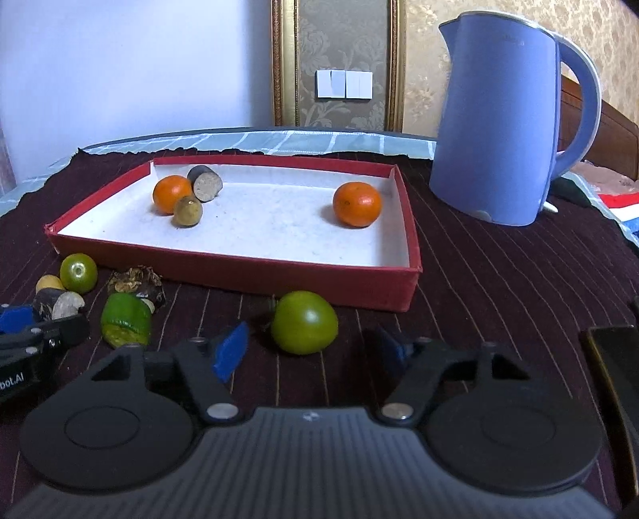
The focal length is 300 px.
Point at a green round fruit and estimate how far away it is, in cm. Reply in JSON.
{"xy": [304, 327], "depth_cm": 12.9}
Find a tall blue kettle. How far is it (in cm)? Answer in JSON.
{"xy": [499, 132], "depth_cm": 23.8}
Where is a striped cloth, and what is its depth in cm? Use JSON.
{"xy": [499, 279], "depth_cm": 19.8}
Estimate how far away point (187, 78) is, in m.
0.814
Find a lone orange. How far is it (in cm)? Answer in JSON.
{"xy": [357, 203], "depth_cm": 24.4}
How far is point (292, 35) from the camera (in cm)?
69.4
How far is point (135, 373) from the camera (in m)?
0.065
